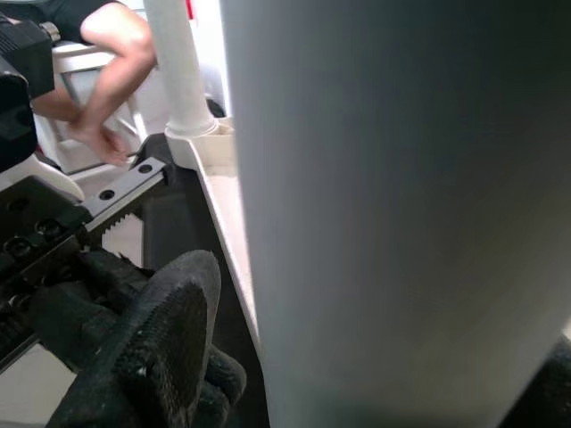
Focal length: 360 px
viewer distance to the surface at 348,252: 6.0 cm
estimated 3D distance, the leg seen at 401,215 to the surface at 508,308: 2.7 cm
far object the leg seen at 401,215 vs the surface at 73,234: The surface at 73,234
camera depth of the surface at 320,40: 4.6 cm
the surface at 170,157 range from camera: 46.3 cm
